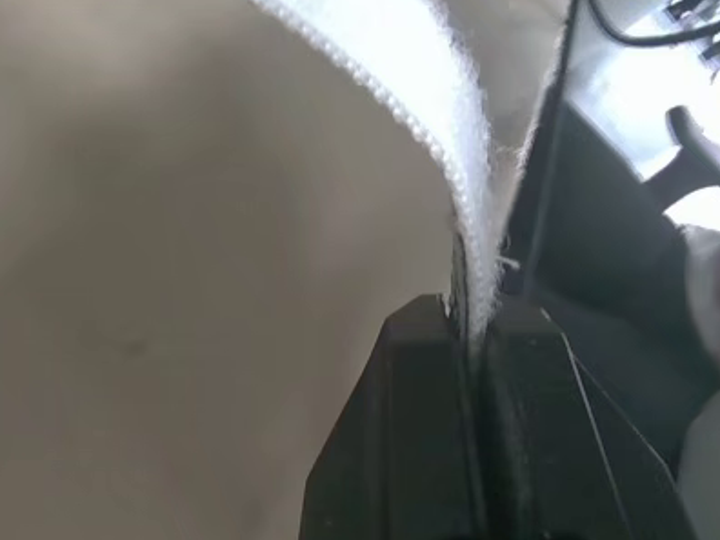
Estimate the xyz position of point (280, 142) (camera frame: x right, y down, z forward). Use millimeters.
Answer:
(-17, -28, 161)

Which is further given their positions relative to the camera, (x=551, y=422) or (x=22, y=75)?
(x=22, y=75)

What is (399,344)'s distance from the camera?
76 millimetres

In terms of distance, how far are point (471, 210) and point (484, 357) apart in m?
0.015

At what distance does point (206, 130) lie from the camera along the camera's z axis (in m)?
0.149

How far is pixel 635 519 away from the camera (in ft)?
0.191

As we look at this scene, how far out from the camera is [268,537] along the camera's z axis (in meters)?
0.110

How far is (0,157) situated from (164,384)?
4.4 cm

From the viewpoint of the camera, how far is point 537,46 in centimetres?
29.2

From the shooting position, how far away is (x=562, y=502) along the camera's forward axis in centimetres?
5.8

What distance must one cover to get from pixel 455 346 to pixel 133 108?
0.300 feet

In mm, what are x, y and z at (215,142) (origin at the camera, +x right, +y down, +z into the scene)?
(-29, -26, 149)

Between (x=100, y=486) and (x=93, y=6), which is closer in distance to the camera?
(x=100, y=486)

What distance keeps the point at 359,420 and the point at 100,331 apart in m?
0.058

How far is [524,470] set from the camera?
0.060 m

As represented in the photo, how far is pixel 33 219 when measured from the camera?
114mm

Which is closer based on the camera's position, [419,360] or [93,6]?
[419,360]
